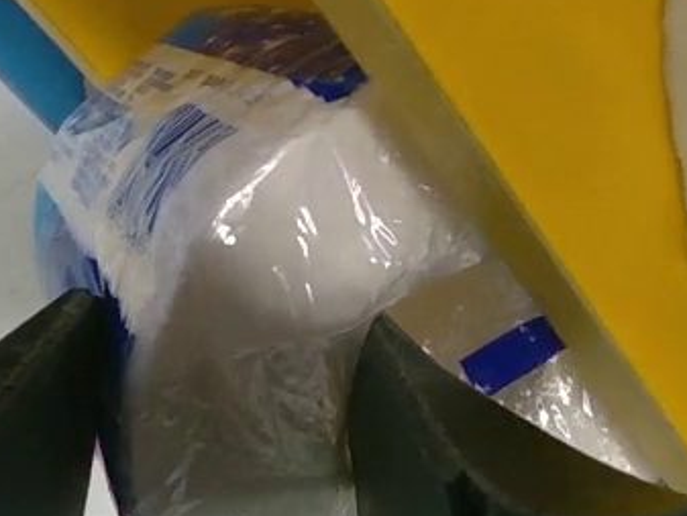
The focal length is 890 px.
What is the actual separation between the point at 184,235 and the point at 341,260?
2.2 cm

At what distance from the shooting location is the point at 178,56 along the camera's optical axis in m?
0.16

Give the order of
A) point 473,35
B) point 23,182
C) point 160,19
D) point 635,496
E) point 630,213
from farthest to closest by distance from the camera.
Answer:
point 23,182
point 160,19
point 630,213
point 473,35
point 635,496

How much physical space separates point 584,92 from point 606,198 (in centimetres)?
1.5

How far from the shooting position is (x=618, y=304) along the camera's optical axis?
12.3 centimetres

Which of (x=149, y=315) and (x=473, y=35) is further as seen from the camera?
(x=149, y=315)

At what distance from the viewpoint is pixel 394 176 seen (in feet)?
0.41

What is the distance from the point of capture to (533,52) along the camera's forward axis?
10.5cm

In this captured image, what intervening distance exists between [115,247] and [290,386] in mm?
34

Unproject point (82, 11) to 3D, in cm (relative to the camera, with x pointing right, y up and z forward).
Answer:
(-6.2, 5.9, 20.1)

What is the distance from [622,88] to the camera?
0.11 metres

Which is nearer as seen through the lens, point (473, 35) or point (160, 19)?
point (473, 35)

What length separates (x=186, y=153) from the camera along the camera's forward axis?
0.424 ft

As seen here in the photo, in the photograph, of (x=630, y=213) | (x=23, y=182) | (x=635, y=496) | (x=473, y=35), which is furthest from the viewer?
(x=23, y=182)

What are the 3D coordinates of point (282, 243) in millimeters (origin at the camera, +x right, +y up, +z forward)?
(-9, 2, 123)

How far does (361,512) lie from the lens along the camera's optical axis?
0.13 meters

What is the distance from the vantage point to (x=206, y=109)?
13.5cm

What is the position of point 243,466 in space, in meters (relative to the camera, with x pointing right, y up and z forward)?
(-0.015, -0.031, 0.132)

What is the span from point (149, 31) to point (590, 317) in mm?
136

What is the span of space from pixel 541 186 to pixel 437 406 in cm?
3.2

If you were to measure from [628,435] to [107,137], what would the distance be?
3.87 inches

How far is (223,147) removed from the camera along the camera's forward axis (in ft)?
0.41

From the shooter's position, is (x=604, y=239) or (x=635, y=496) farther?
(x=604, y=239)
